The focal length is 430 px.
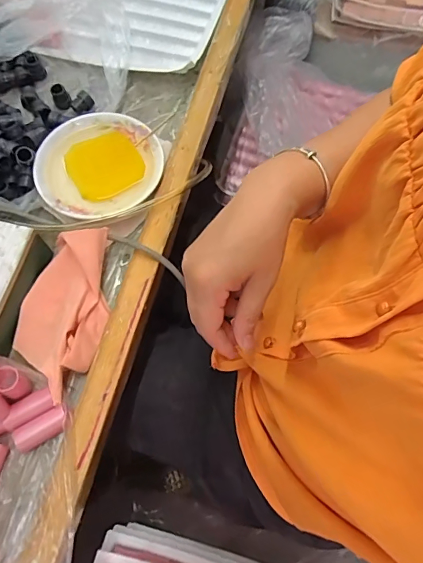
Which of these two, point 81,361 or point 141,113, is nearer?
point 81,361

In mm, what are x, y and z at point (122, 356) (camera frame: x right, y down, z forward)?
(-79, 67, 384)

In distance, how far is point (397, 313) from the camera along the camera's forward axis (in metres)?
0.223

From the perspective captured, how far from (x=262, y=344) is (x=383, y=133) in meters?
0.200

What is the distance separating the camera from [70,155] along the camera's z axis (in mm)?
455

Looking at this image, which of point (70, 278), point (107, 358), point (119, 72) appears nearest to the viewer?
point (107, 358)

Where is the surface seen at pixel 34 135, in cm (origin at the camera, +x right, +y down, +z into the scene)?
(-18.9, -15.6, 46.0)

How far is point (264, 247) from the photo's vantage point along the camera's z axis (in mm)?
303

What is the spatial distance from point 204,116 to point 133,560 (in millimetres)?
475

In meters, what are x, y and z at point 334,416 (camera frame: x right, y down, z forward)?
(0.082, 0.090, 0.286)

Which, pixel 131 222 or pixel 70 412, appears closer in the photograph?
pixel 70 412

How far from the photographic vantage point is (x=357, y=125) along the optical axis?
14.35 inches

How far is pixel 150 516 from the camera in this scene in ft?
1.856

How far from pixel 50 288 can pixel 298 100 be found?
1.862 ft

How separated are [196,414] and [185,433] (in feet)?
0.070

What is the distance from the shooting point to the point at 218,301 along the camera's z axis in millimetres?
312

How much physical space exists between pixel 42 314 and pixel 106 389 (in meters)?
0.103

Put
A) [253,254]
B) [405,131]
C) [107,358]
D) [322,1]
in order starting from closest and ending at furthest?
[405,131]
[253,254]
[107,358]
[322,1]

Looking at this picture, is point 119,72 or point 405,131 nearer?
point 405,131

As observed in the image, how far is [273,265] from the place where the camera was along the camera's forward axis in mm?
310

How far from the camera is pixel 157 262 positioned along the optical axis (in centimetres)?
42.0

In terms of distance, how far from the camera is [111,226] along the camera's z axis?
0.427 metres

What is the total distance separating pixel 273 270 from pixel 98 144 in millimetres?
266
